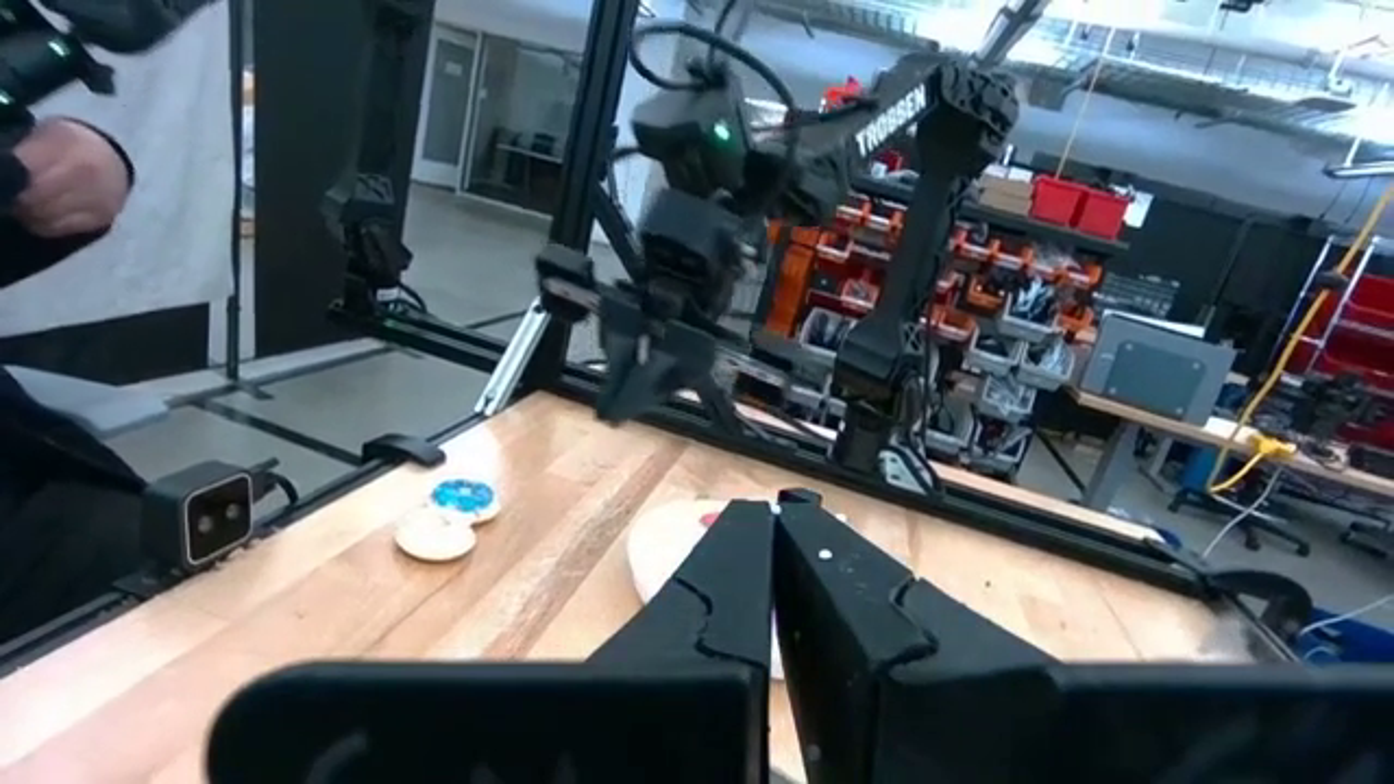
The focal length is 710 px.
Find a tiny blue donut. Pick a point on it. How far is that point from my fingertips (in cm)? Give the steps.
Where the fingertips would meet: pixel (769, 516), depth ≈ 10.9 cm
Tiny blue donut: pixel (462, 497), depth ≈ 49.8 cm
Ahead = object depth − fingertip depth = 49.8 − 10.9 = 38.9 cm
Right of the fingertips ≈ -17.9 cm
Down from the fingertips ≈ 5.3 cm
Straight-line distance = √(ahead² + right² + down²) = √(38.9² + (-17.9)² + 5.3²) = 43.1 cm
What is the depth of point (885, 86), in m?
0.567
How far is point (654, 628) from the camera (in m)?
0.064
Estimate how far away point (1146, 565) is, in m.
0.692
